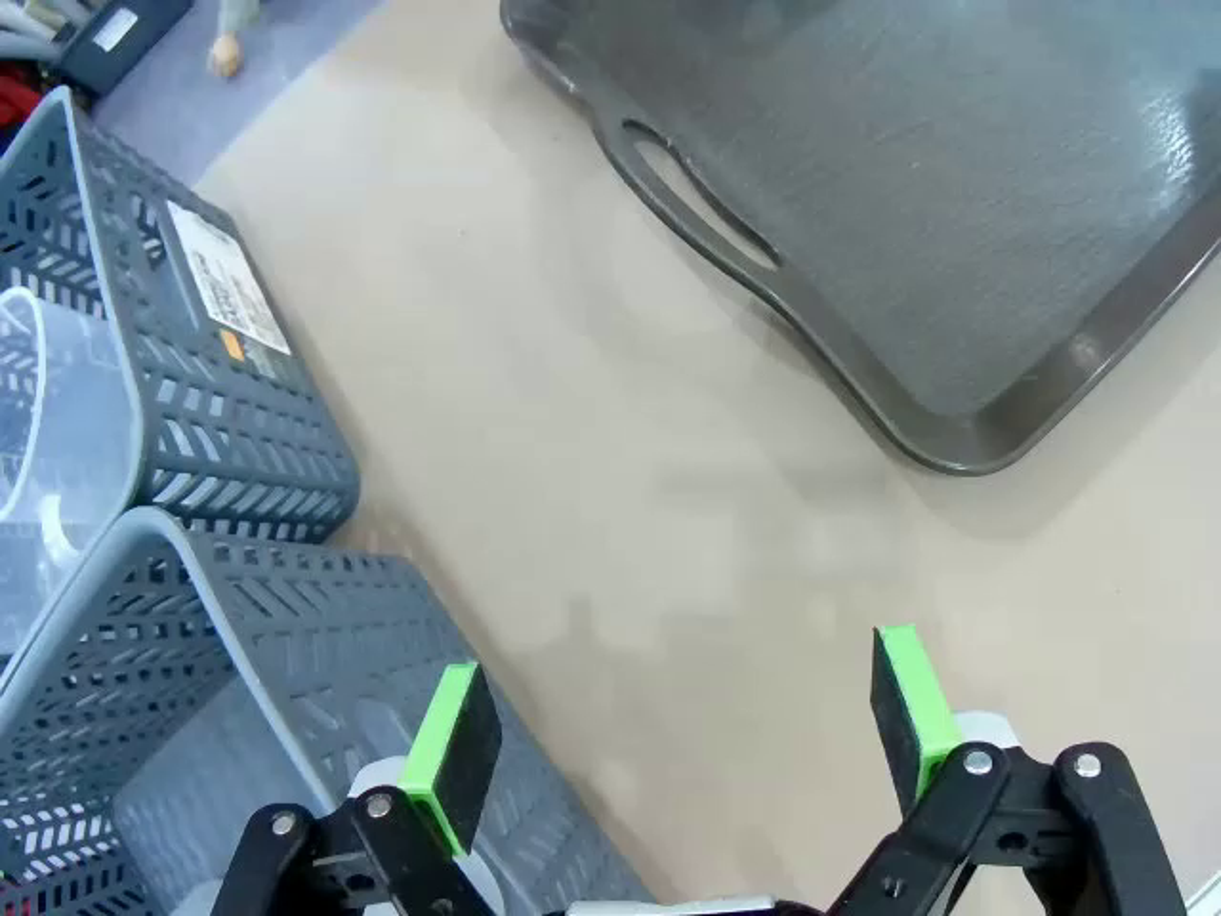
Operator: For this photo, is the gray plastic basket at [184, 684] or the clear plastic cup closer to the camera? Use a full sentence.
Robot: For the gray plastic basket at [184, 684] versus the clear plastic cup, closer to the camera is the clear plastic cup.
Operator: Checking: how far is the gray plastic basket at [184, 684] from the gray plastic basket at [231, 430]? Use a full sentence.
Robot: Taking depth into account, the gray plastic basket at [184, 684] and the gray plastic basket at [231, 430] are 134 millimetres apart.
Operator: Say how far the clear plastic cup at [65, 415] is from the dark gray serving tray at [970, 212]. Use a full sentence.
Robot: The vector from the clear plastic cup at [65, 415] to the dark gray serving tray at [970, 212] has a length of 343 millimetres.
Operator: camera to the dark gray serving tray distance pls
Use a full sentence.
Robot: The dark gray serving tray lies at roughly 228 millimetres from the camera.
